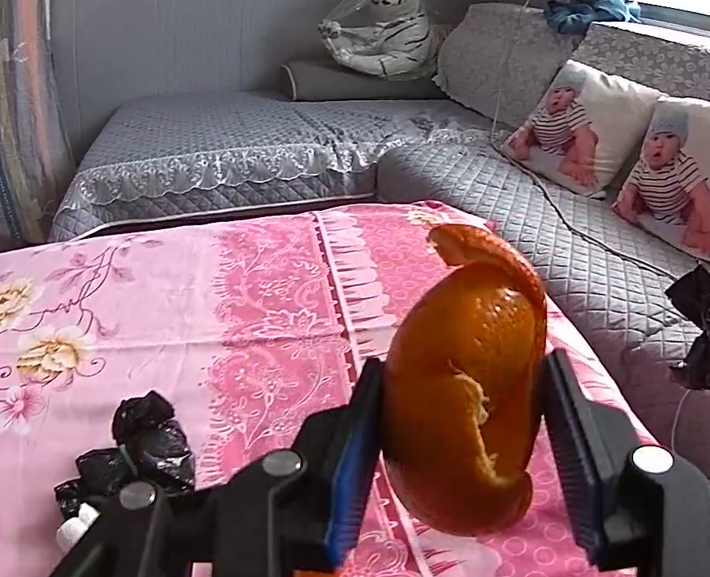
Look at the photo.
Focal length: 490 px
Out of the point at (506,227) and the point at (519,147), the one further from the camera is the point at (519,147).
Along the camera's viewing axis, the point at (81,267) is fifty-six centimetres out.
Seen from the camera, the point at (651,510) lies at a depth of six centimetres.
Out of the point at (76,236) and the point at (597,345), the one further from the camera is the point at (76,236).
Relative to the camera, the point at (392,128) sits at a depth of one hundred sixty-one centimetres.
Going straight from the point at (651,510) to the point at (506,227) covers ninety-six centimetres.
The straight-line distance between the point at (76,236) and the point at (597,345) is one hundred thirty-one centimetres.
